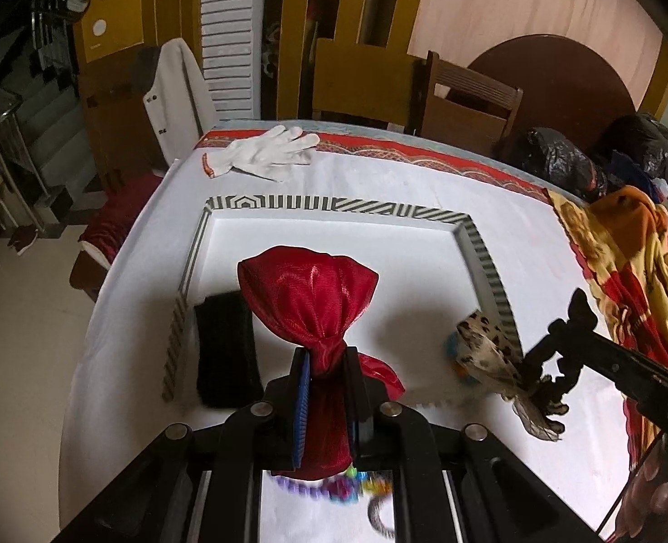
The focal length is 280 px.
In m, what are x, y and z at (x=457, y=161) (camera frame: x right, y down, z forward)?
(0.256, -0.228, 0.504)

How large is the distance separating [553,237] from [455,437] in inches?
21.61

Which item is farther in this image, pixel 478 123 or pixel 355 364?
pixel 478 123

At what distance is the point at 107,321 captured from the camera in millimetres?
223

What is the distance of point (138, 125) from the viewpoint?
658 mm

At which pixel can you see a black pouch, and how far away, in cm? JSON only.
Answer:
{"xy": [225, 347], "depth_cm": 20.0}

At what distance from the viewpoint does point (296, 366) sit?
0.333ft

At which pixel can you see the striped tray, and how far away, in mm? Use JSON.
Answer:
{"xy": [326, 203], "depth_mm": 316}

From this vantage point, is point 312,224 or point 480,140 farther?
point 480,140

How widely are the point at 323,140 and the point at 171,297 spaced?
1.205 ft

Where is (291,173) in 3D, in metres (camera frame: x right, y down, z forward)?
(-0.062, -0.144, 0.390)

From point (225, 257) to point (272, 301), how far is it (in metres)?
0.20

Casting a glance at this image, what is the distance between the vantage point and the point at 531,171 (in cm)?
71.4

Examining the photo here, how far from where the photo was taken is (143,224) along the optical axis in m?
0.31

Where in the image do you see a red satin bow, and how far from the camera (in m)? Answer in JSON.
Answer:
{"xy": [308, 292], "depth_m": 0.112}

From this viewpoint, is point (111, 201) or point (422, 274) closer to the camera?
point (422, 274)

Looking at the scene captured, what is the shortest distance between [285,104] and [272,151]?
0.65 metres

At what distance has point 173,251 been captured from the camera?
0.939 feet

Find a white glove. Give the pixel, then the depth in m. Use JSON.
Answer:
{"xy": [263, 154], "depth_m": 0.398}

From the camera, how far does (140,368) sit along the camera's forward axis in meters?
0.20

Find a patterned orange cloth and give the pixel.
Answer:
(626,261)

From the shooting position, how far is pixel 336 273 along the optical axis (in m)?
0.12
